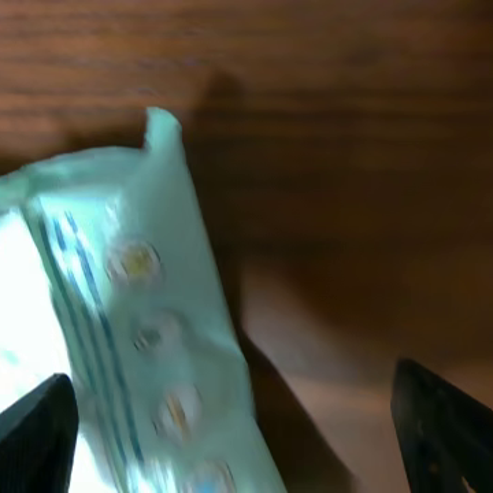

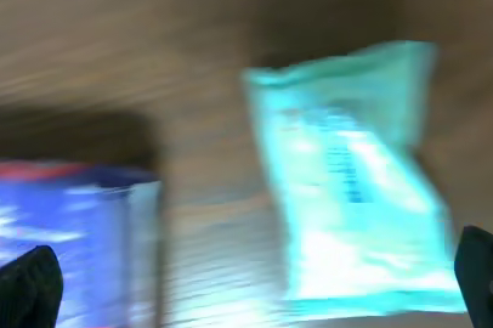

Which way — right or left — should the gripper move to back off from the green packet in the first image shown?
right
